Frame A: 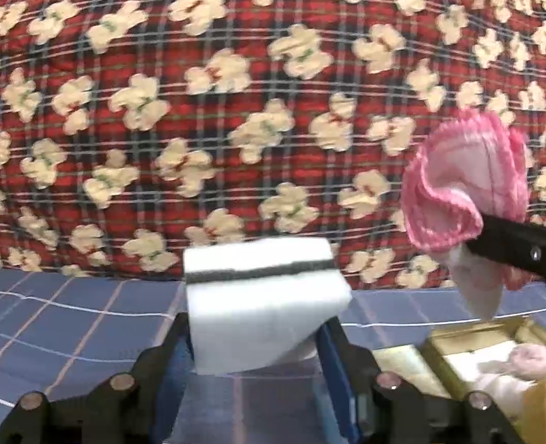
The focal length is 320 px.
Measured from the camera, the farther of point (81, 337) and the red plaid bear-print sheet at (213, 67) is the red plaid bear-print sheet at (213, 67).
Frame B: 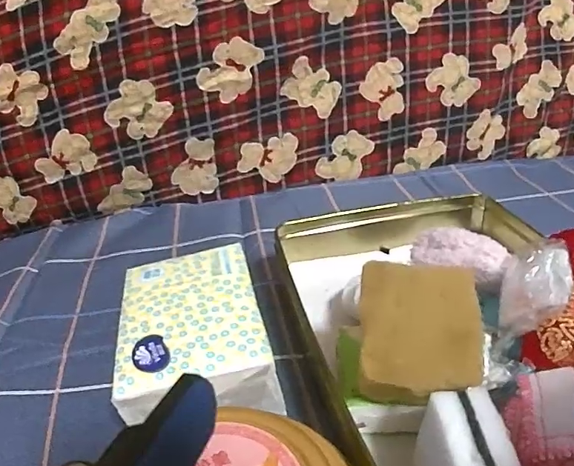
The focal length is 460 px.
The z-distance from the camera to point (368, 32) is 19 inches.
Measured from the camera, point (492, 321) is 11 inches away.
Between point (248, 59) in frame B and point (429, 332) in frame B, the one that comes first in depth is point (429, 332) in frame B.
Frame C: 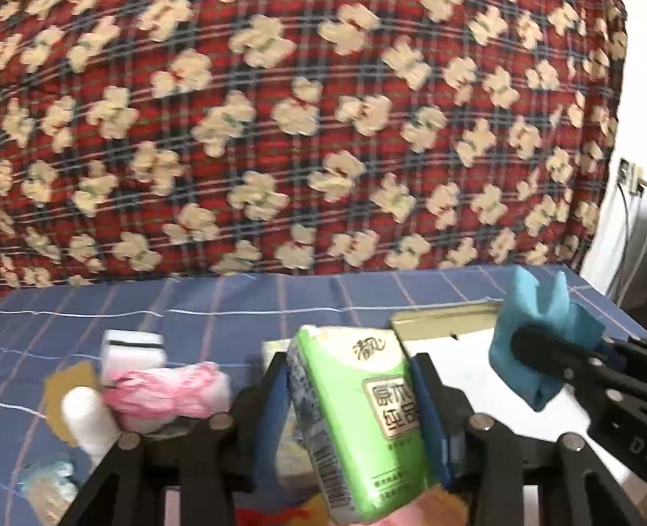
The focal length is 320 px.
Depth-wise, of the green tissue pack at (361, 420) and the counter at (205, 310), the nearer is the green tissue pack.
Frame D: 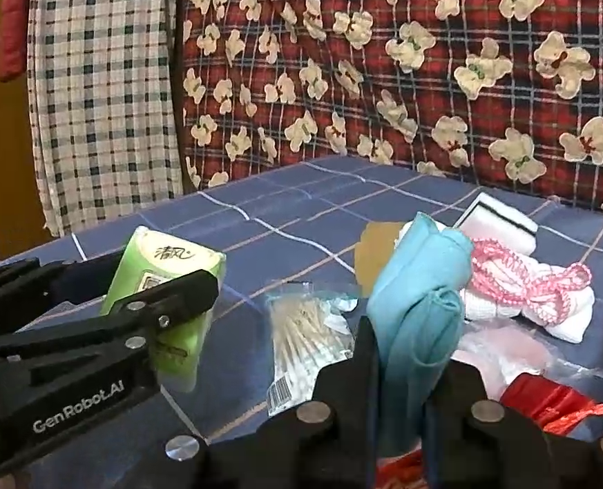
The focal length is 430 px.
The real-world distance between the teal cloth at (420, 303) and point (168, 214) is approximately 18 inches.
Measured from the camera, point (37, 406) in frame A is 2 inches away.
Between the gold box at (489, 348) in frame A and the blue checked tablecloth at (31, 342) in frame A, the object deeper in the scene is the gold box.
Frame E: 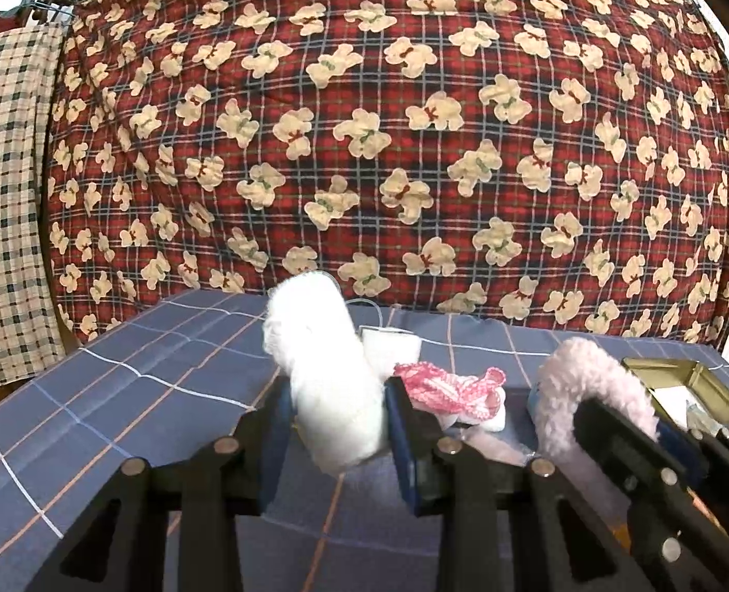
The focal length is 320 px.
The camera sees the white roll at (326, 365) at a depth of 4 inches.
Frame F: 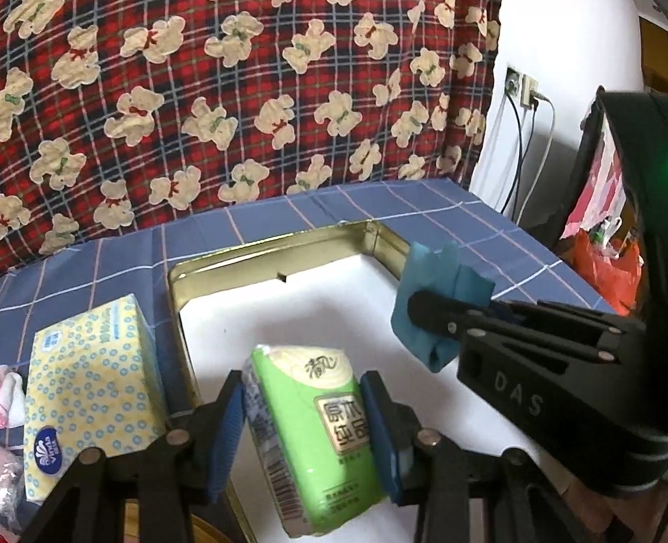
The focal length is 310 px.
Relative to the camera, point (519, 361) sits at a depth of 3 inches.
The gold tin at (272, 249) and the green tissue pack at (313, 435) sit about 8 inches from each other.
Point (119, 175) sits 12 inches from the camera.
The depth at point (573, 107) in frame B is 23 inches.
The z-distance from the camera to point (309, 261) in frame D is 15 inches.
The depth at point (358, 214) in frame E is 17 inches.
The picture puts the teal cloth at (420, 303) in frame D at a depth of 4 inches.
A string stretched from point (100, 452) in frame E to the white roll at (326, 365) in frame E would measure 9 inches.
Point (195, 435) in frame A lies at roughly 8 inches from the camera.
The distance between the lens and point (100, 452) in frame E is 6 inches.
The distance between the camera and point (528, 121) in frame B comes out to 23 inches.
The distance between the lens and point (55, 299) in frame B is 15 inches.
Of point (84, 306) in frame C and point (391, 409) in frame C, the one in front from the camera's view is point (391, 409) in frame C.
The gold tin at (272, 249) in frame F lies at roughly 10 inches from the camera.
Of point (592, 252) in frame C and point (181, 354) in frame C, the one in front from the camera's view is point (181, 354) in frame C.
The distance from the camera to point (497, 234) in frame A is 4 inches.
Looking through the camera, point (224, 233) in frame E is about 19 inches away.
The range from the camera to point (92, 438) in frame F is 4 inches.
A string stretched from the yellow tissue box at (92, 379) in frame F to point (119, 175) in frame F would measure 11 inches.
